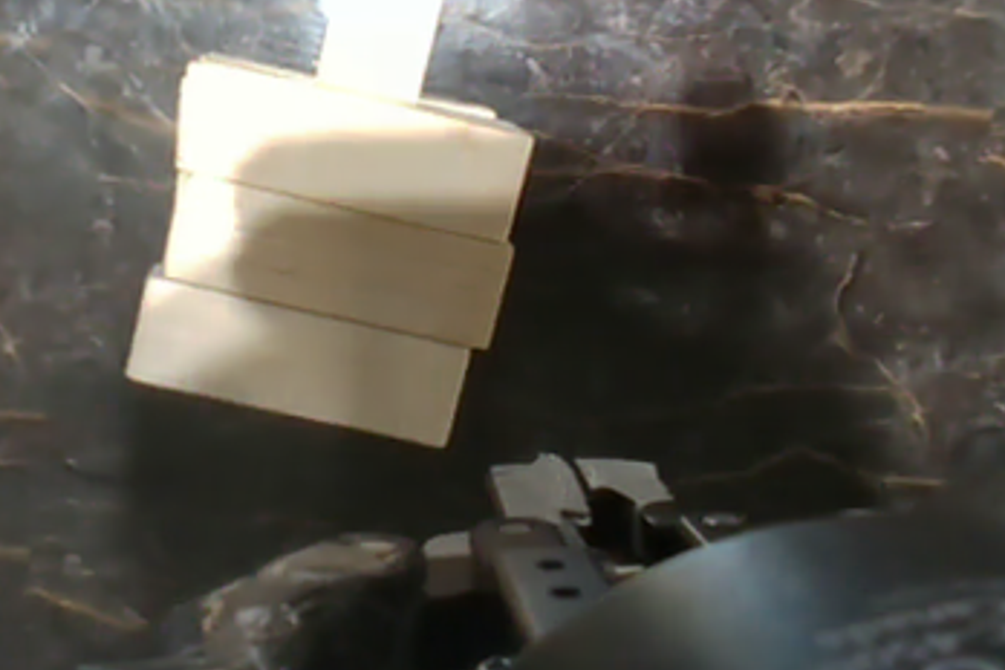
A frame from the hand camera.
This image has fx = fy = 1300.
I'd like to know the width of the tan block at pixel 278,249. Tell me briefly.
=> I'd estimate 2.3 centimetres.
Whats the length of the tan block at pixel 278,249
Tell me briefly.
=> Maybe 7.5 centimetres.
